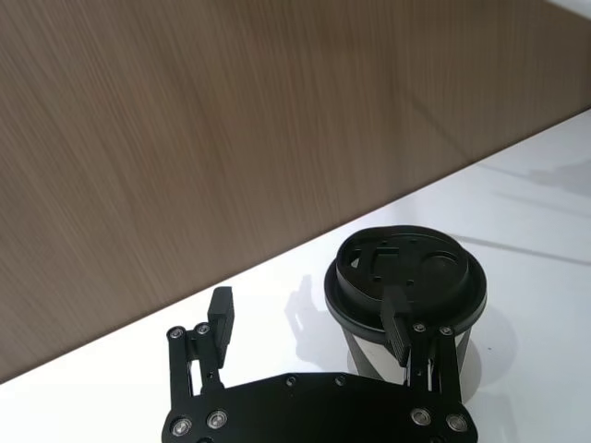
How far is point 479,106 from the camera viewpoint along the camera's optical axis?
496 millimetres

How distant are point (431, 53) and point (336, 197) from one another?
20.1cm

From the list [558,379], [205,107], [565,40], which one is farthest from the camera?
[565,40]

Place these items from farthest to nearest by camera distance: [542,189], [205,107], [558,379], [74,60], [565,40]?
[565,40] > [542,189] > [205,107] > [74,60] > [558,379]

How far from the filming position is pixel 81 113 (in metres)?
0.28

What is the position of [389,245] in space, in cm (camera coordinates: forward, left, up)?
(20.7, -5.2, -1.7)

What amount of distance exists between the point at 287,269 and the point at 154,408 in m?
0.17

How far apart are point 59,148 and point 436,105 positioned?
0.41 metres

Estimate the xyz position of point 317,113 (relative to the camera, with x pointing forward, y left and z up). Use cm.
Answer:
(37.6, -2.1, 10.6)

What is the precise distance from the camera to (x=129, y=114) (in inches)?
11.52

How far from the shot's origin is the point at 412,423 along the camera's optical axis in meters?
0.10

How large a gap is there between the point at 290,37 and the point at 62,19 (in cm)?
18.3

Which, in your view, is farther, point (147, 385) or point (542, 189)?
point (542, 189)

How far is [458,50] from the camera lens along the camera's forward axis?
44.1 centimetres

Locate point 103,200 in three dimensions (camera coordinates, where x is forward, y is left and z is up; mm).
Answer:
(303, 162, 13)

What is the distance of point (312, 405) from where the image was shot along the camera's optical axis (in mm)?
110

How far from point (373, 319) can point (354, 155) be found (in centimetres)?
26.8

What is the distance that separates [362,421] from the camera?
10.6cm

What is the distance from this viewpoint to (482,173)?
0.49 m

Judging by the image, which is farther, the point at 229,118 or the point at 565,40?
the point at 565,40

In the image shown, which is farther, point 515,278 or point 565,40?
point 565,40

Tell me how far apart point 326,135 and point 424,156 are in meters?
0.16

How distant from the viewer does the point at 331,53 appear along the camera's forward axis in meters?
0.36
